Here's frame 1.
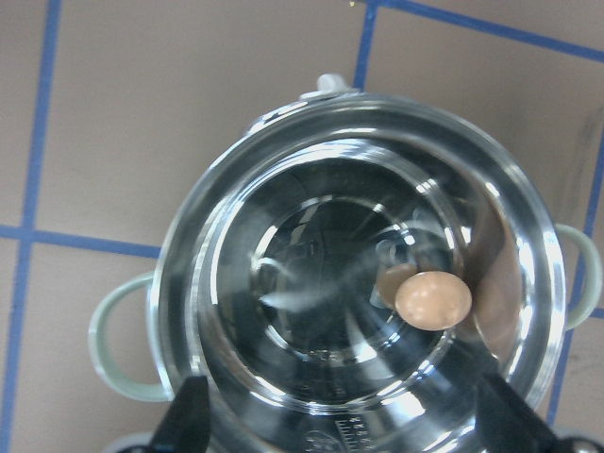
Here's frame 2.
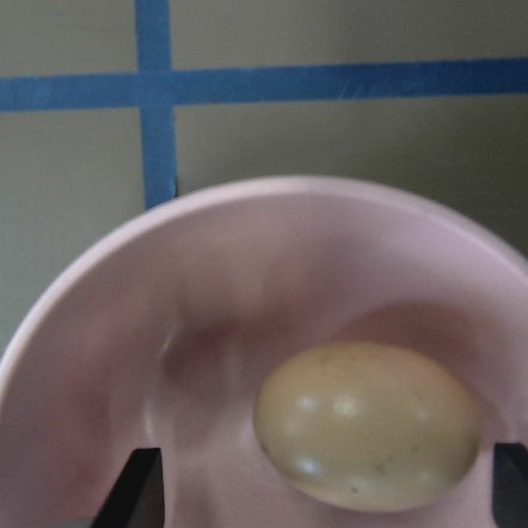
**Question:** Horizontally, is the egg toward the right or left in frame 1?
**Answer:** right

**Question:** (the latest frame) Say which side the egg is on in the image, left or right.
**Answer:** right

